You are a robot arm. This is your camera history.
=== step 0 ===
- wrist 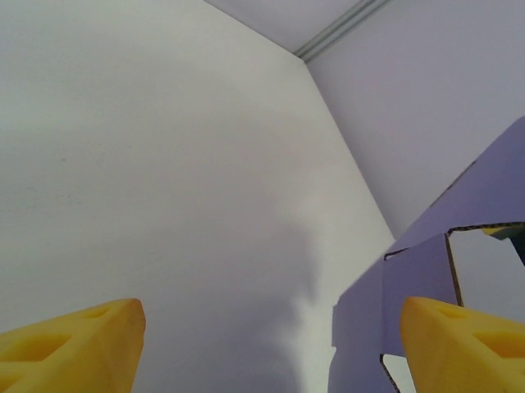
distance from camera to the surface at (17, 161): 0.182 meters
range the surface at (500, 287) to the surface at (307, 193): 0.529 meters
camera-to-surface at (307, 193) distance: 0.478 meters
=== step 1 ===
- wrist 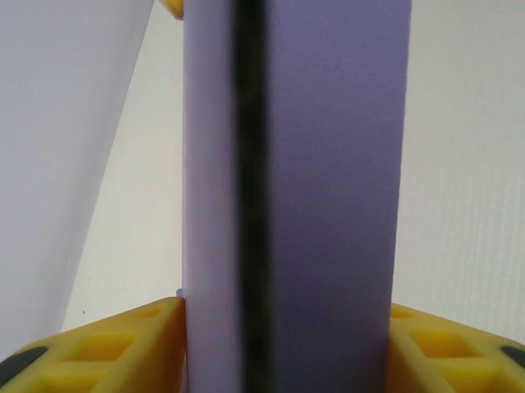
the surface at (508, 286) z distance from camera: 0.172 meters
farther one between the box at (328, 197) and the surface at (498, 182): The surface at (498, 182)
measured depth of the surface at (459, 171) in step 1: 0.201 meters
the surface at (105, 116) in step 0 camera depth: 0.247 meters
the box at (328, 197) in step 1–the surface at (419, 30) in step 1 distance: 0.247 meters
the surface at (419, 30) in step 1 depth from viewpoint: 0.242 meters
